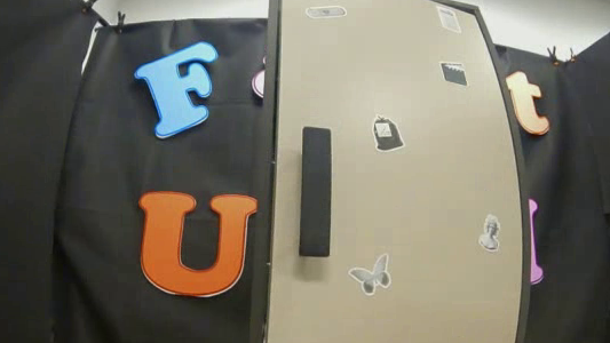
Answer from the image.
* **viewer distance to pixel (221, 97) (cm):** 106
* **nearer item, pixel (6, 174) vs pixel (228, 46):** pixel (6, 174)
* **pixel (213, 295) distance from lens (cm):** 85
